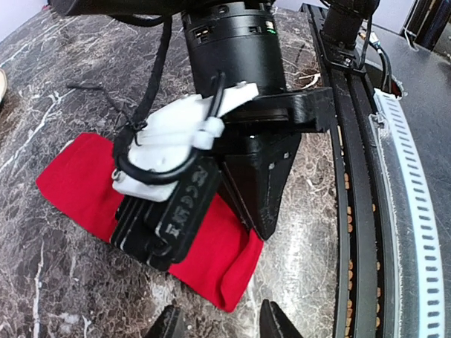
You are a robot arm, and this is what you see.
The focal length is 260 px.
Compared with the white perforated strip located at x=427, y=247, which side edge of the frame is the red sock located at x=218, y=267 closer to, left or right? Return JSON.
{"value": "left"}
Suppose the white perforated strip located at x=427, y=247 is to be moved into the red sock located at x=218, y=267's column of the photo. Is the needed shift toward the left? Return JSON.
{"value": "yes"}
